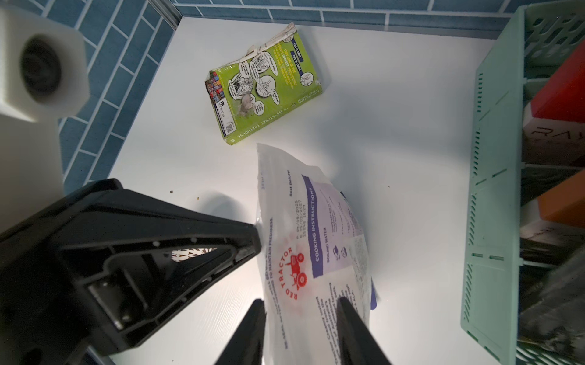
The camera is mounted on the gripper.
Judging by the picture, is the gripper right of the green-covered book or left of it? Answer: right
Picture the camera frozen in place: which way must the green rack located at 502,81 move to reach the horizontal centre of the image? Answer: left
The green rack located at 502,81 stays put while the green-covered book is moved to it. Is that move closer to the camera or farther from the camera? Answer: closer
